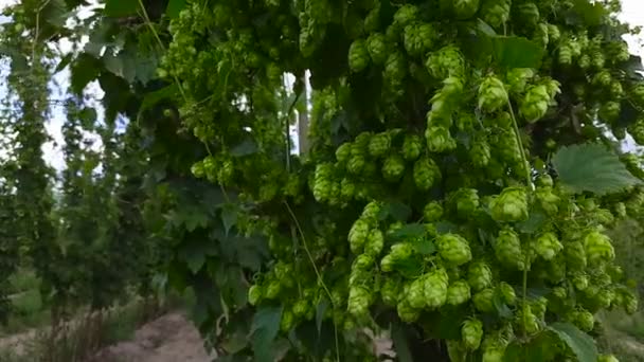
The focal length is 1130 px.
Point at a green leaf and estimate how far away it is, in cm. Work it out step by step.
Location: (591, 169)
Opposite edges: (552, 159), (639, 182)
Size in the image = sqrt((639 - 552)**2 + (182 - 159)**2) = 90 px
Physical size ~ 8.7 cm
Distance from the camera = focal length * physical size / size in the image = 1130 * 8.7 / 90 = 109.2 cm
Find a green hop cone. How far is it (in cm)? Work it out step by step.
Location: (510, 249)
Opposite edges: (501, 230), (518, 269)
Size in the image = sqrt((518 - 501)**2 + (269 - 230)**2) = 43 px
Physical size ~ 3.9 cm
Distance from the camera = focal length * physical size / size in the image = 1130 * 3.9 / 43 = 102.5 cm
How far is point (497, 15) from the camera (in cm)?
105.6
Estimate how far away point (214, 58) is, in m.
1.349
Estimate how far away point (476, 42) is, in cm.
105.5
